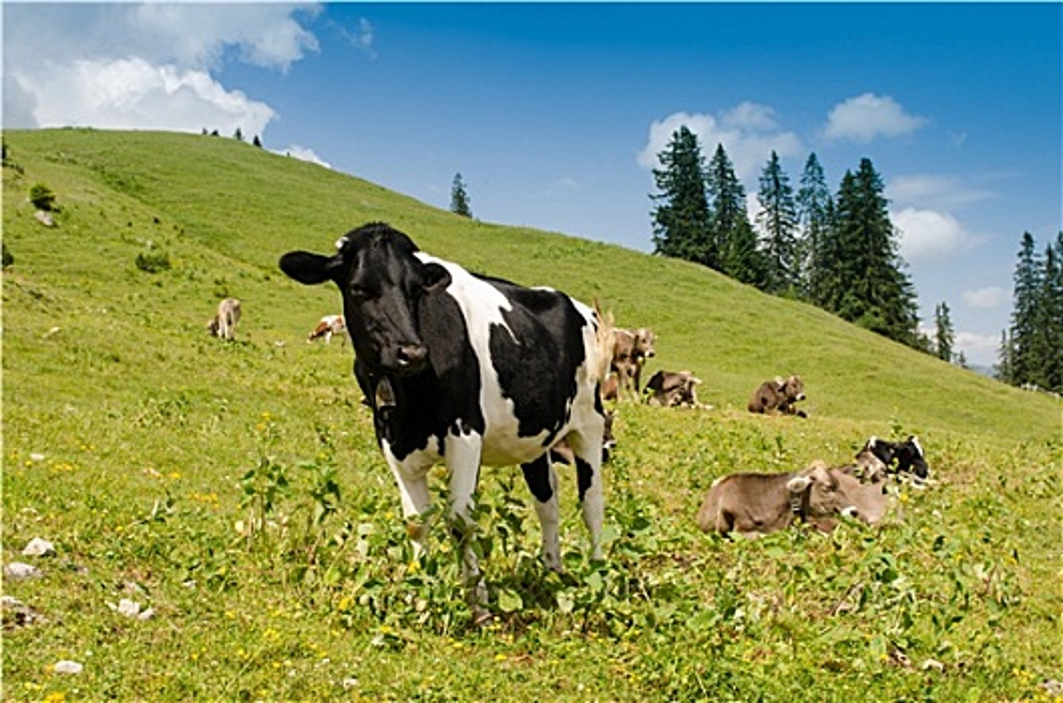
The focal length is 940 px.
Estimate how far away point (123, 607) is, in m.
6.287
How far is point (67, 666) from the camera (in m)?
5.188
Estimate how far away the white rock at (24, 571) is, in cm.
664.8
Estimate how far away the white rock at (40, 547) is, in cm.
718.6
